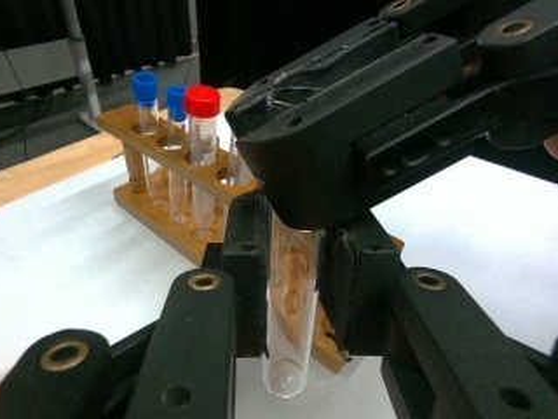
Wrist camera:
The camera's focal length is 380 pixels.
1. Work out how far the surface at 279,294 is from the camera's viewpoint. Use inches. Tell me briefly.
Estimated at 3.6 in.
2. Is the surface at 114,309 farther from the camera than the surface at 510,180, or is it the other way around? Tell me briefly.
Probably the surface at 510,180.
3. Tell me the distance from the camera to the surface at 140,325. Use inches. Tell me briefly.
The surface at 140,325 sits about 9.5 in away.
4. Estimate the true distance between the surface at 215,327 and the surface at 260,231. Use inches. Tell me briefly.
About 1.1 in, straight-line.
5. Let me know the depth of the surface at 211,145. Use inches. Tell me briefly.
It's about 9.2 in away.
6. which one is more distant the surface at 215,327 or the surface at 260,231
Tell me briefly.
The surface at 260,231, it's more distant.
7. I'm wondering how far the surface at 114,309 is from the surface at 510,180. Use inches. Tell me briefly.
About 15.9 in, straight-line.
